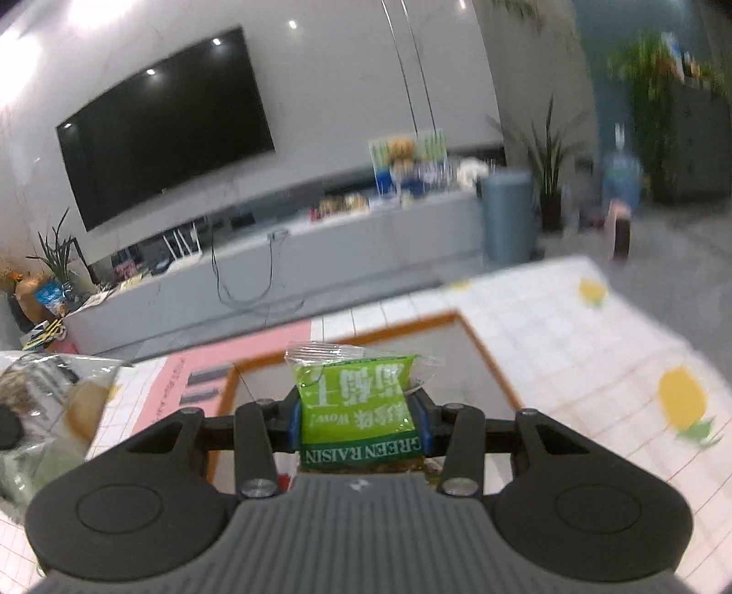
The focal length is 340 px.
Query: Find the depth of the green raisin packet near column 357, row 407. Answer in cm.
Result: 10.3 cm
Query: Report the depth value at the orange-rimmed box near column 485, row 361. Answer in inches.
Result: 9.2 in
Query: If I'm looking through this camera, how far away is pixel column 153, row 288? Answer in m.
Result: 1.427 m
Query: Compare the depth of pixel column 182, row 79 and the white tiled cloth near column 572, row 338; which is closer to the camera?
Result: The white tiled cloth near column 572, row 338
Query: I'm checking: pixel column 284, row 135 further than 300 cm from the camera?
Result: No
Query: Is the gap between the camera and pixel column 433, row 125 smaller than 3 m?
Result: Yes
